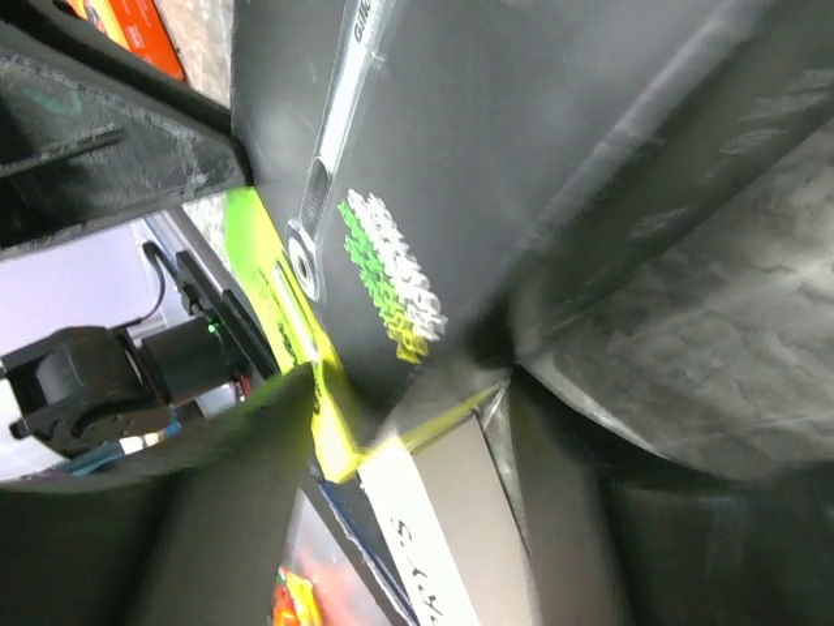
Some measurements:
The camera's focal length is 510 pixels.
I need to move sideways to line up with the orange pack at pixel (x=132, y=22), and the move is 17.2 centimetres left.
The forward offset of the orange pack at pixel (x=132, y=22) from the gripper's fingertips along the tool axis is 24.2 centimetres.
